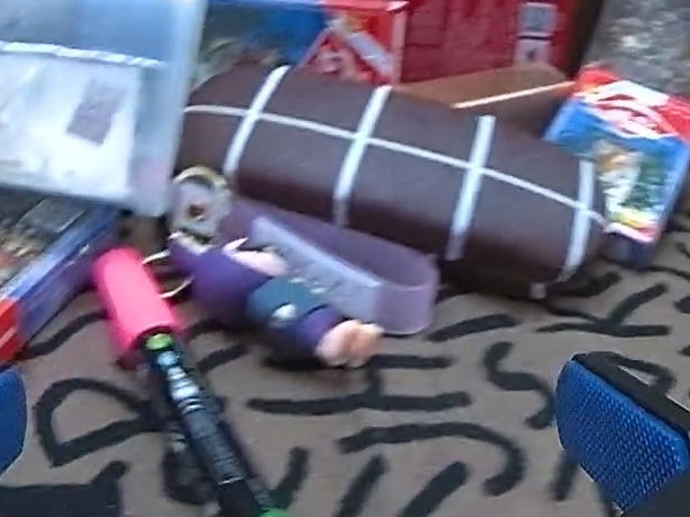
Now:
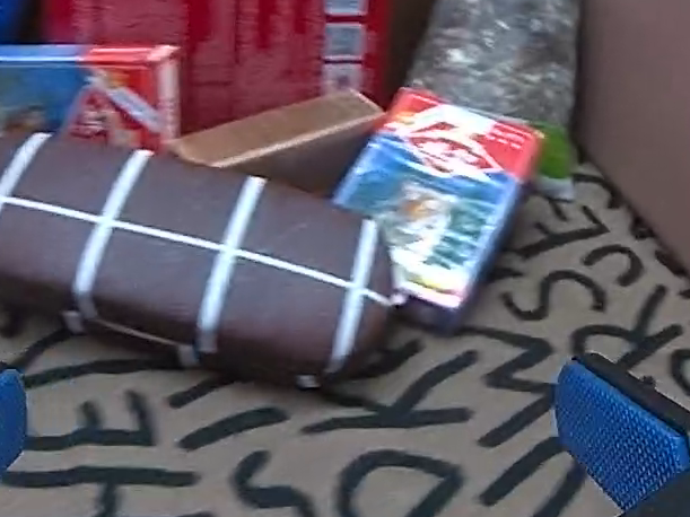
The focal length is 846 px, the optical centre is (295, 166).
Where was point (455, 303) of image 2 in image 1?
[648, 240]
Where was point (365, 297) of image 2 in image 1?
[590, 217]
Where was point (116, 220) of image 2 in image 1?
[371, 138]
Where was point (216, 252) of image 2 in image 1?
[465, 169]
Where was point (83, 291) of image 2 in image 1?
[341, 197]
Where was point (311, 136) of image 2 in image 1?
[518, 93]
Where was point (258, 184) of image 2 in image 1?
[490, 122]
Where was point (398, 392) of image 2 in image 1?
[607, 309]
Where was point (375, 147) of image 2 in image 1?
[568, 110]
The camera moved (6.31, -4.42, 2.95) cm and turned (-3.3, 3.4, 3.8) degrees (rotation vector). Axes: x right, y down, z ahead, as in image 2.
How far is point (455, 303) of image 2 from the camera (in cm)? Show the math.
Match in image 1: (648, 240)
Lens distortion: too large to triangulate
Depth ≈ 27.7 cm
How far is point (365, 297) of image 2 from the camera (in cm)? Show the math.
Match in image 1: (590, 217)
Lens distortion: too large to triangulate
Depth ≈ 25.1 cm
